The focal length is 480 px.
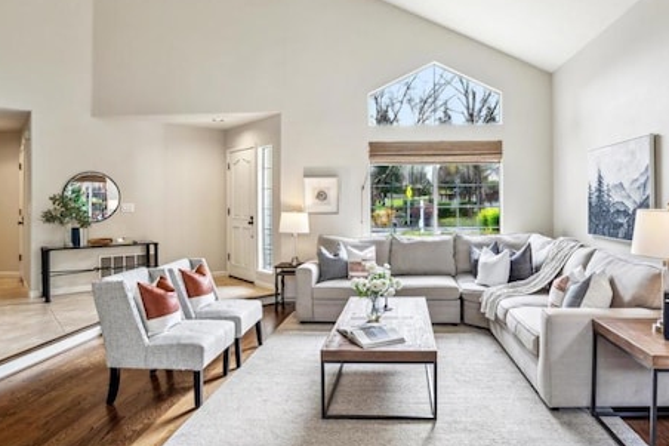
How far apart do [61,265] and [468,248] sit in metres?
4.97

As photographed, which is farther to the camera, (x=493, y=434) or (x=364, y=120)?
(x=364, y=120)

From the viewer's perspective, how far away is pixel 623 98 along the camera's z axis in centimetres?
362

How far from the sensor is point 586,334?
2.69m

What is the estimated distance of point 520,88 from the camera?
5441mm

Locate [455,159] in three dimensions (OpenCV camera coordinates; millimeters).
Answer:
(1458, -767, 5552)

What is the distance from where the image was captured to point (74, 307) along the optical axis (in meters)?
5.53

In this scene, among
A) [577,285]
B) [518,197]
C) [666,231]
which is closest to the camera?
[666,231]

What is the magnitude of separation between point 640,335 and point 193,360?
2.53 meters

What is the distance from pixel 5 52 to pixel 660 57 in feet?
21.9

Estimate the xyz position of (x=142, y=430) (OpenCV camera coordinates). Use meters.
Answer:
(-1.04, 1.14, 2.82)

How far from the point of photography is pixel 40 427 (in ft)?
9.59

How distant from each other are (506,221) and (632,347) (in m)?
3.41

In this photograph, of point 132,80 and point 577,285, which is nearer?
point 577,285

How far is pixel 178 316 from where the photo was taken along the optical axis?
11.1 ft

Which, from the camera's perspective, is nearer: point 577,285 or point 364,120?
point 577,285

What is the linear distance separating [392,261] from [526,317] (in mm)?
2064

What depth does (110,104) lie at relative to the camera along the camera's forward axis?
6.31 meters

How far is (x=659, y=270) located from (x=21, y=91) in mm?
6759

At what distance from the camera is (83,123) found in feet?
20.8

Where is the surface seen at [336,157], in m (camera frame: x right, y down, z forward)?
(0.04, -0.80, 5.78)

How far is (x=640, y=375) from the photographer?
2.65 m

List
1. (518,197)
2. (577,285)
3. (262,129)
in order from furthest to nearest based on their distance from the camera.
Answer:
(262,129) → (518,197) → (577,285)
